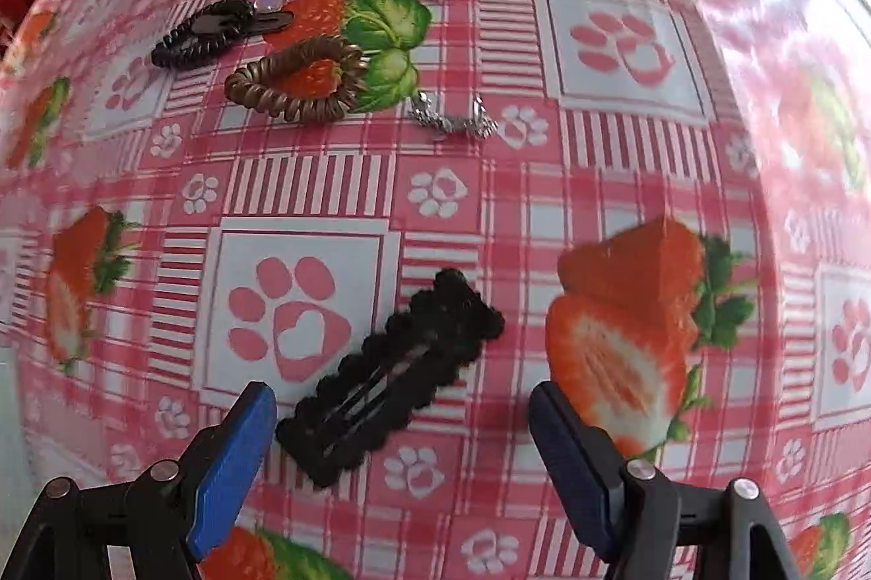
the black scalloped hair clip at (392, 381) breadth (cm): 2.7
